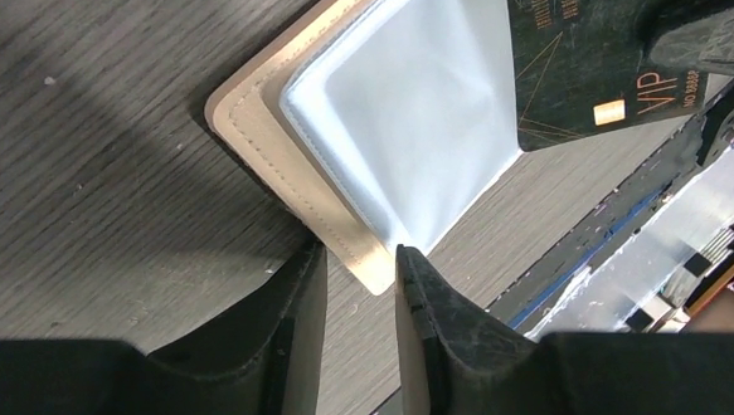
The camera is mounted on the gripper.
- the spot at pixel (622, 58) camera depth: 14 cm.
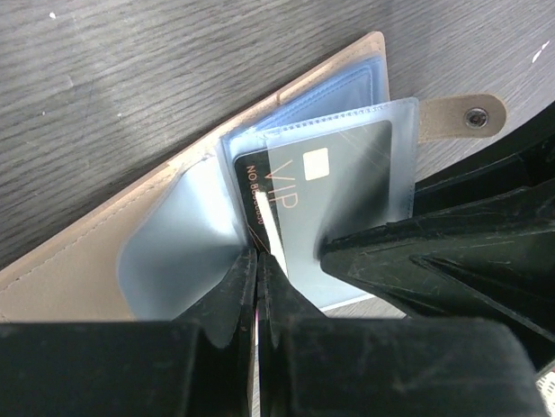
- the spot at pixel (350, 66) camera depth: 15 cm.
